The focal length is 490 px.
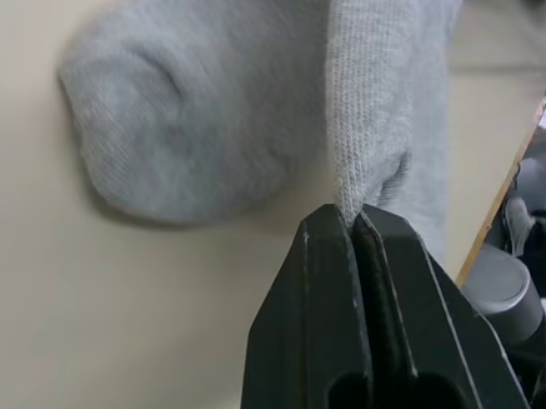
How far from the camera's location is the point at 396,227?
3.07 inches

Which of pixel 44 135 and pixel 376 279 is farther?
pixel 44 135

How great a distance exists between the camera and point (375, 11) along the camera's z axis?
92 millimetres

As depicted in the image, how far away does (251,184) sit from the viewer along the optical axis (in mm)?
138

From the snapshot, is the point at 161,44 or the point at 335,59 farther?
the point at 161,44

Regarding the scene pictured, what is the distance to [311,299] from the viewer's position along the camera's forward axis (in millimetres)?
65

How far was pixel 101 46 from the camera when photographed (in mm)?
125

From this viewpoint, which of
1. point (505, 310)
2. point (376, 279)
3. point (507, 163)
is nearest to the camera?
point (376, 279)

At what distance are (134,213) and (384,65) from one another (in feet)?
0.23

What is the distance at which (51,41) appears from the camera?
0.12 meters

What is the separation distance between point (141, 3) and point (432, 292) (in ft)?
0.37

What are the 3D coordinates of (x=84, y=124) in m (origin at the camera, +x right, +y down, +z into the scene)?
(-0.046, -0.020, 0.120)

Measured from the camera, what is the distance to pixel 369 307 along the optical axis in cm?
6.8

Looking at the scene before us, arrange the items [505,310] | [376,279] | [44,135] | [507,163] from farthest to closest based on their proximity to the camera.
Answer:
[505,310], [507,163], [44,135], [376,279]

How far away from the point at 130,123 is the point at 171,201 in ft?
0.07

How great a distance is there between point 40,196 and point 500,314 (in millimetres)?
374

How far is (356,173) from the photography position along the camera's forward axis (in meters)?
0.08

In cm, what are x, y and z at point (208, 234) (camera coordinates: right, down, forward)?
(-1.7, 0.8, 13.1)

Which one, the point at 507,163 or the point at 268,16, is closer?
the point at 268,16

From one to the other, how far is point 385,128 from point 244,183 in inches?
2.19

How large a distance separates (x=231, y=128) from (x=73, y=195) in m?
0.04

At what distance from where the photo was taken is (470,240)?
0.22m

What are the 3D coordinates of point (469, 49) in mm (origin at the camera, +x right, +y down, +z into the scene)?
(100, -79, 243)
